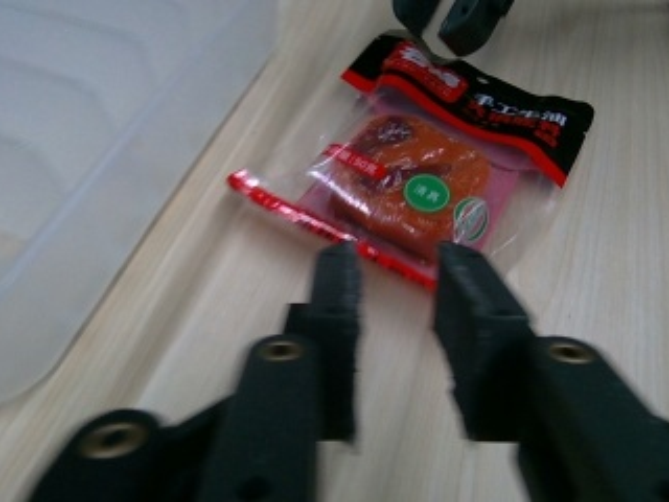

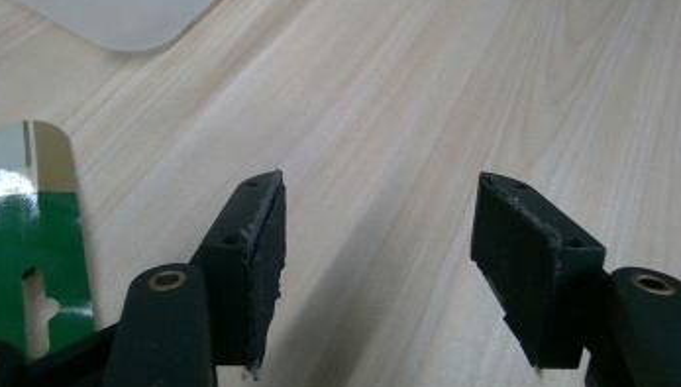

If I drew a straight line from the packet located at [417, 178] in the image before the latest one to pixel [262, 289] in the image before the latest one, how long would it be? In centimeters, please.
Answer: approximately 7.3 cm
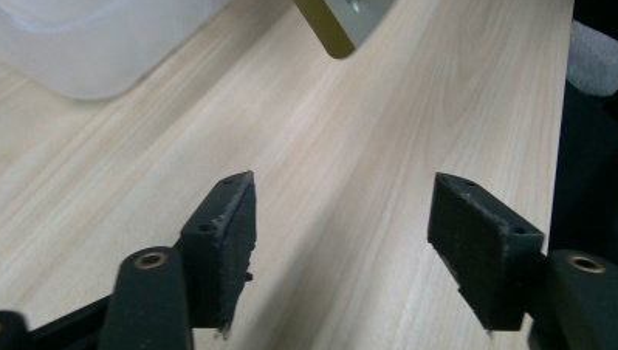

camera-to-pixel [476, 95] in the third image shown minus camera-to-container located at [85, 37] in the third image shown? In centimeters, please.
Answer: approximately 8.6 cm
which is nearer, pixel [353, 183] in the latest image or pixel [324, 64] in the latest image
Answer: pixel [353, 183] in the latest image
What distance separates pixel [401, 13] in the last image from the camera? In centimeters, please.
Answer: approximately 23.8 cm
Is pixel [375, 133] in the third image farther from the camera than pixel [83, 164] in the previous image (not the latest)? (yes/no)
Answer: yes
